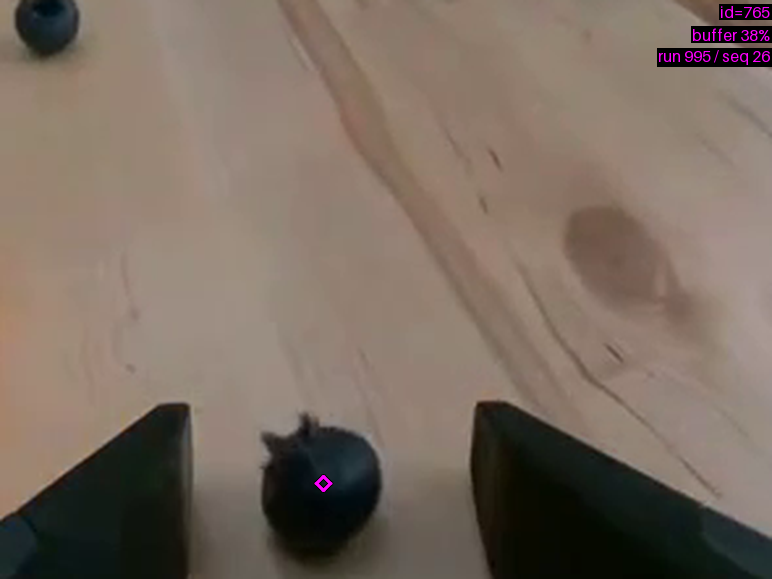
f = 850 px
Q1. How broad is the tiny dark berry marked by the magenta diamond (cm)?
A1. 1.4

